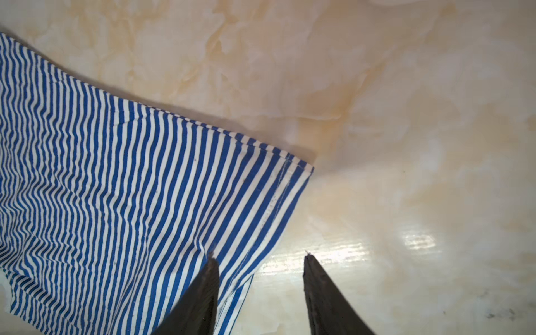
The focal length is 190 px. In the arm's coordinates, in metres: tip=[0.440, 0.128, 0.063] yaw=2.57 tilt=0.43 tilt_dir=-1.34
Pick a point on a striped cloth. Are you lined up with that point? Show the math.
Striped cloth: pixel (133, 189)
Spot straight below the gripper: (283, 223)
Gap right in the picture ≈ -0.149 m
Gap up in the picture ≈ 0.010 m
Picture right, in the arm's axes = (cos(yaw), sin(yaw)) = (cos(2.57), sin(2.57)) = (-0.841, 0.541)
Picture up, in the arm's axes = (-sin(yaw), cos(yaw)) = (-0.541, -0.841)
Move = gap right × picture right + gap up × picture up = -0.149 × (-0.841, 0.541) + 0.010 × (-0.541, -0.841) = (0.120, -0.089) m
Target = tip + move = (0.440, 0.128) + (0.120, -0.089) = (0.560, 0.039) m
Distance to move = √(0.120² + (-0.089)²) = 0.149 m
Lined up (within 0.02 m)? 0.149 ≥ 0.02, so no
